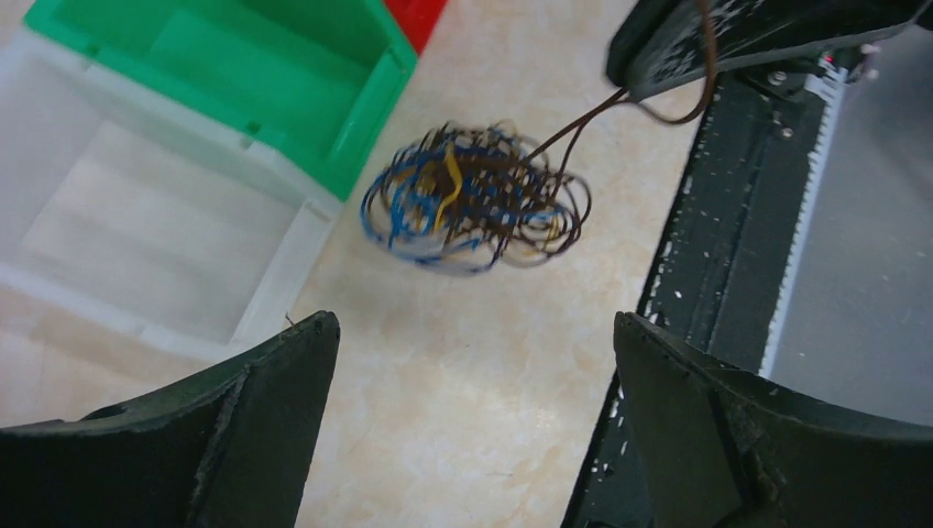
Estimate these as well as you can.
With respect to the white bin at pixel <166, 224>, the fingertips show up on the right side of the frame.
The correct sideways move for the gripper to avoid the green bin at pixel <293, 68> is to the right.
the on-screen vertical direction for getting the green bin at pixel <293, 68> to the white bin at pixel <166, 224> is down
